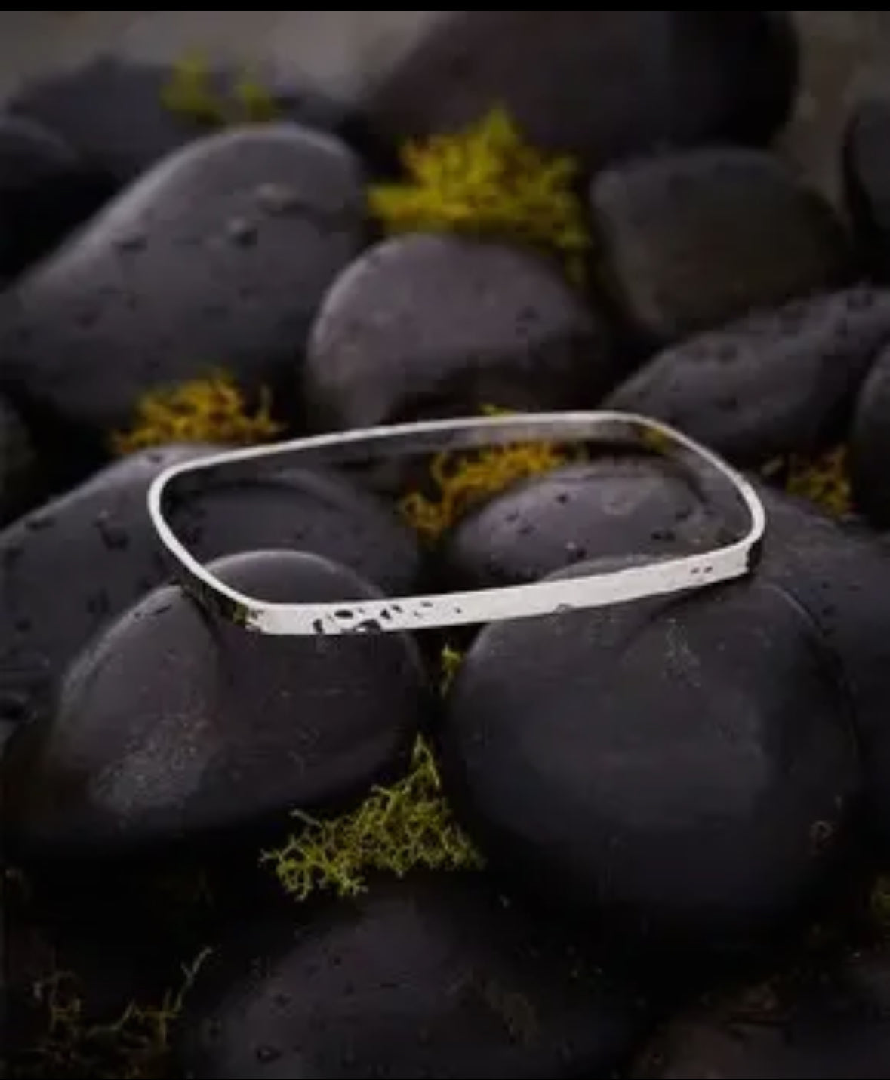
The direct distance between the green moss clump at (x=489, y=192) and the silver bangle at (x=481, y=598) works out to 11.8 centimetres.
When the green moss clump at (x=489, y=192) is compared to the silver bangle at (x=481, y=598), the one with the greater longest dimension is the silver bangle.
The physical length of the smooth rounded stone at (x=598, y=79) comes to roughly 6.2 centimetres.
